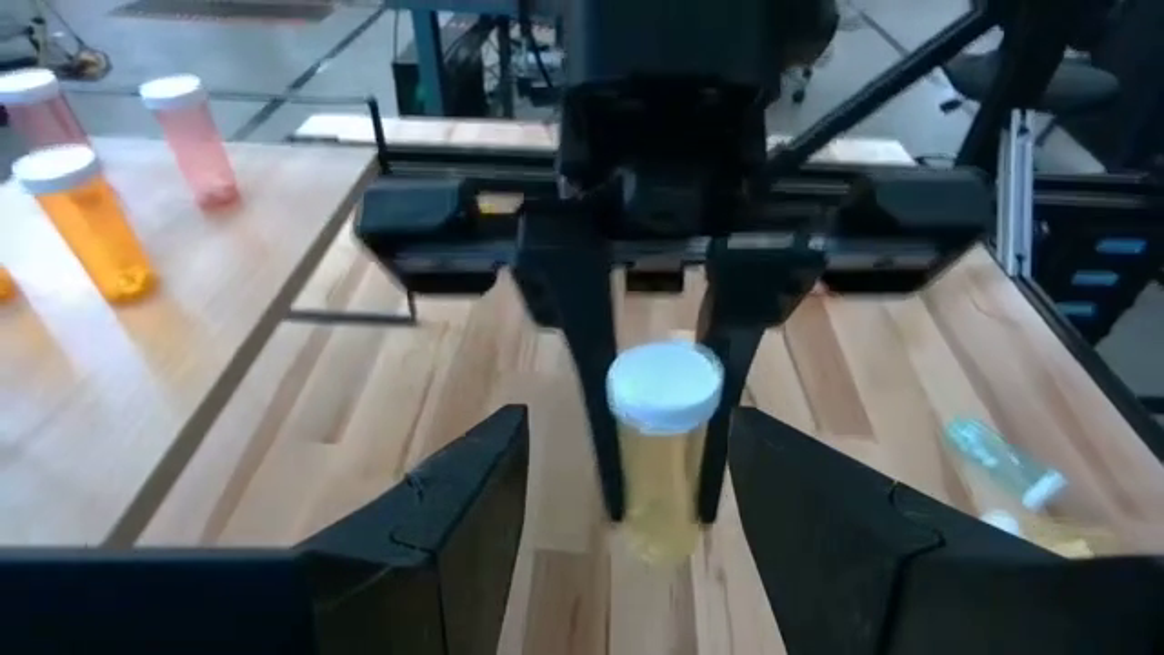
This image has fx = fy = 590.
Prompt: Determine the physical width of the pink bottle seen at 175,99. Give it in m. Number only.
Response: 0.024

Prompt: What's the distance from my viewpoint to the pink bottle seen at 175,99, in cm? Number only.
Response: 28.4

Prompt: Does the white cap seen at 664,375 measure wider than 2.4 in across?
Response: nope

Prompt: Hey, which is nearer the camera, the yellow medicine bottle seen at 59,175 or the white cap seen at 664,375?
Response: white cap

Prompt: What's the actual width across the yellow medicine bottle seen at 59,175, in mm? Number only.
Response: 27

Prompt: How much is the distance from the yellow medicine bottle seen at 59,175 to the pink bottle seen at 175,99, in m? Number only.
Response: 0.079

